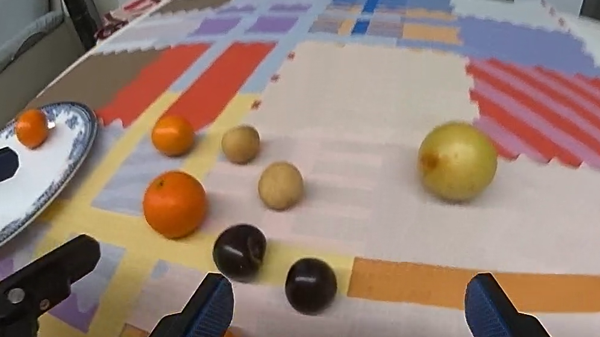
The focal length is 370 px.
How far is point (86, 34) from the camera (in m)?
1.483
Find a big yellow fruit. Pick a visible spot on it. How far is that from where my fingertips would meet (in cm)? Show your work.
Where the fingertips would meet: at (352, 278), depth ≈ 12.9 cm
Big yellow fruit: at (455, 156), depth ≈ 19.9 cm
Ahead = object depth - fingertip depth = 19.9 - 12.9 = 7.0 cm
Right of the fingertips ≈ 5.7 cm
Down from the fingertips ≈ -4.8 cm
Distance = sqrt(ahead^2 + right^2 + down^2) = sqrt(7.0^2 + 5.7^2 + (-4.8)^2) = 10.2 cm
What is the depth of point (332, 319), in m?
0.173
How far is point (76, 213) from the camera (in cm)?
22.1
